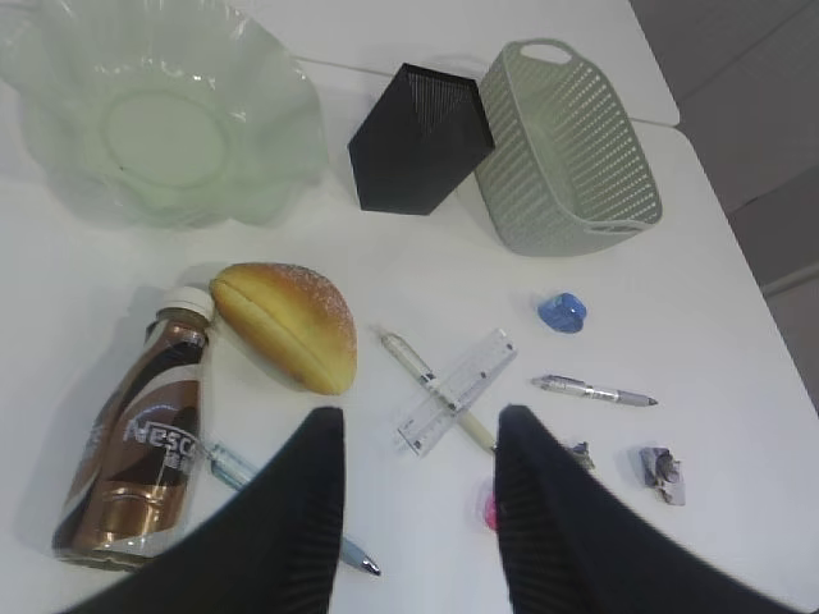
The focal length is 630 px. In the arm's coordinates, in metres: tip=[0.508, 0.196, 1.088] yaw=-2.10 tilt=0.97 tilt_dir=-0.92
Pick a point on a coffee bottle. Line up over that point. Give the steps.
Coffee bottle: at (123, 512)
Going straight down, the gripper lands at: (143, 568)
Error right in the image ≈ -0.022 m
Error up in the image ≈ 0.020 m
Image right, in the arm's axes = (cos(yaw), sin(yaw)) = (cos(-2.10), sin(-2.10)) = (-0.505, -0.863)
Image up, in the arm's axes = (-sin(yaw), cos(yaw)) = (0.863, -0.505)
Move = error right * image right + error up * image up = -0.022 * (-0.505, -0.863) + 0.020 * (0.863, -0.505) = (0.028, 0.009) m
Goal = tip + move = (0.508, 0.196) + (0.028, 0.009) = (0.536, 0.205) m
Length of the move = sqrt(0.028^2 + 0.009^2) = 0.029 m
Lined up before moving (within 0.02 m)? 0.029 >= 0.02, so no
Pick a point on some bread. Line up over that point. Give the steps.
Bread: at (286, 310)
Going straight down, the gripper lands at: (143, 568)
Error right in the image ≈ 0.047 m
Error up in the image ≈ 0.150 m
Image right, in the arm's axes = (cos(yaw), sin(yaw)) = (cos(-2.10), sin(-2.10)) = (-0.505, -0.863)
Image up, in the arm's axes = (-sin(yaw), cos(yaw)) = (0.863, -0.505)
Move = error right * image right + error up * image up = 0.047 * (-0.505, -0.863) + 0.150 * (0.863, -0.505) = (0.106, -0.116) m
Goal = tip + move = (0.508, 0.196) + (0.106, -0.116) = (0.614, 0.080) m
Length of the move = sqrt(0.106^2 + (-0.116)^2) = 0.157 m
Lined up before moving (within 0.02 m)? 0.157 >= 0.02, so no
